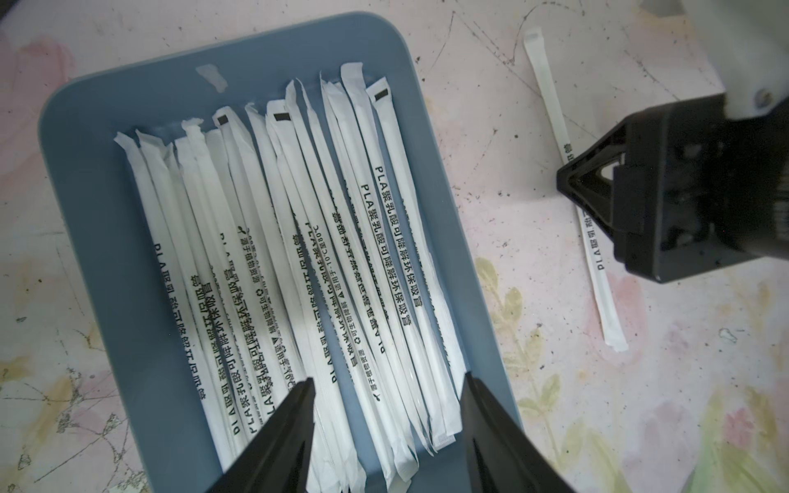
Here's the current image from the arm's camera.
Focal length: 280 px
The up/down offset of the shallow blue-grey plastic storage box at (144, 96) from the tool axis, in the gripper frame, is 8.6cm up.
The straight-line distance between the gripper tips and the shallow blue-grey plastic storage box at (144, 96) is 19.0cm.
